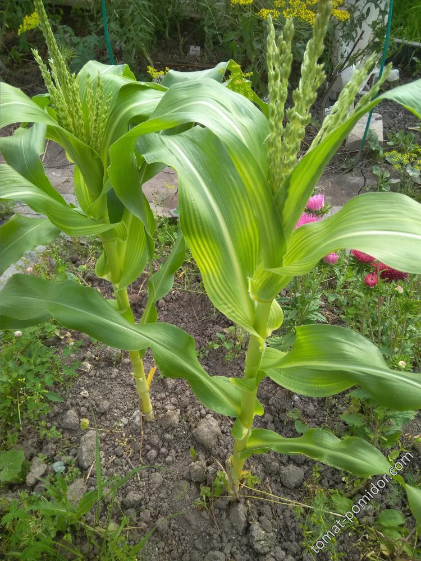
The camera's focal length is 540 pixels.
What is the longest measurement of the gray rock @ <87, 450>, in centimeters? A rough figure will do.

6

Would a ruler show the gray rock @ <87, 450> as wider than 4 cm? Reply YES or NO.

NO

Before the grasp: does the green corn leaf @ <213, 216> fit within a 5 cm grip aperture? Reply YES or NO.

NO

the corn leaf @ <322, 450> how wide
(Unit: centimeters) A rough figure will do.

4

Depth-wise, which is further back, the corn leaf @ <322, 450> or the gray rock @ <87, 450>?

gray rock

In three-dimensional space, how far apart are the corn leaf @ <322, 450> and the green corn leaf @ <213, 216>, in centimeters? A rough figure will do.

34

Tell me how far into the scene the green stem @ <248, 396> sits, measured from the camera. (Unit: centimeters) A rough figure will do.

68

